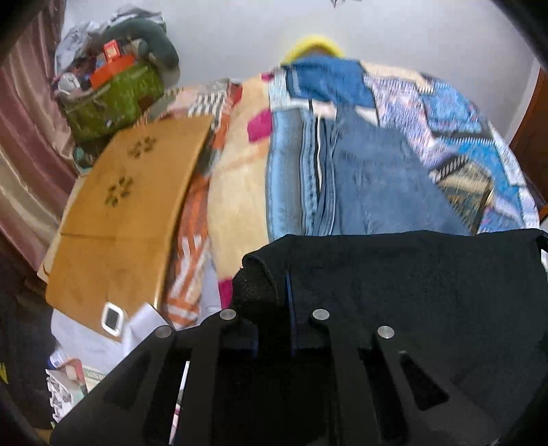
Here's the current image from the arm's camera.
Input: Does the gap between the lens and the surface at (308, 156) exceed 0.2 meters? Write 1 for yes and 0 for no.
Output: 1
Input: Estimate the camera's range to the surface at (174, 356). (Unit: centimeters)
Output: approx. 6.0 centimeters
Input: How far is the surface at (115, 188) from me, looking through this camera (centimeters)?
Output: approx. 34.2 centimeters
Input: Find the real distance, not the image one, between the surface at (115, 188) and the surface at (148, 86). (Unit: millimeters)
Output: approx. 983 millimeters
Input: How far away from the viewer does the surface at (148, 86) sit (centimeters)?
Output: approx. 87.9 centimeters
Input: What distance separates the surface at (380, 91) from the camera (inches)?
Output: approx. 15.7 inches
